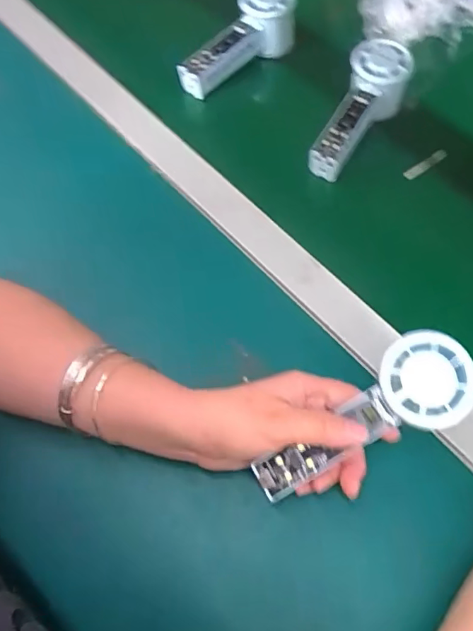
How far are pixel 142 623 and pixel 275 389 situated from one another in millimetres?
172

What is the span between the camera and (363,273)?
0.63m

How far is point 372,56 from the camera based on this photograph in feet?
1.67

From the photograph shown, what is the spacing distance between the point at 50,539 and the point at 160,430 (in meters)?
0.11

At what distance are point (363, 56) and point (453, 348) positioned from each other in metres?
0.34

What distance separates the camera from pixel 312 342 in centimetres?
47.6

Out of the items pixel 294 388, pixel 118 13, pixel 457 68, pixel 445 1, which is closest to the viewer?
pixel 294 388

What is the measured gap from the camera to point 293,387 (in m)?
0.35

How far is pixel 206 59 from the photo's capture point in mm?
552

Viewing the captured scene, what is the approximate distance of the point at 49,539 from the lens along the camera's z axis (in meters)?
0.37

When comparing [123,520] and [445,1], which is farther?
[445,1]

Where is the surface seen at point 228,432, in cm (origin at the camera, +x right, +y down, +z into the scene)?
(-0.5, 7.5, 33.8)

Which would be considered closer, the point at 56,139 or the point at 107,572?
the point at 107,572

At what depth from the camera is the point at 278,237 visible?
1.574 feet

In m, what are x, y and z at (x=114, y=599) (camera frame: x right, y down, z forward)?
(-0.079, 0.187, 0.356)

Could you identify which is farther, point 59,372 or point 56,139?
point 56,139

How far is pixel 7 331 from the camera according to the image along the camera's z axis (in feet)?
1.25

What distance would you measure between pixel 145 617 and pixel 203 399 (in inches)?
5.65

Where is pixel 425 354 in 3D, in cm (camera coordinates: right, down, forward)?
(11.9, 2.4, 32.3)

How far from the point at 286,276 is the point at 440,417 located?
20.7 centimetres

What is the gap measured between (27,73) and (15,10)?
154 mm

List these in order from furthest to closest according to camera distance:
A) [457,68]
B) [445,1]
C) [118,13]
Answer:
[118,13] > [457,68] > [445,1]

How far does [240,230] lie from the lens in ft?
1.61
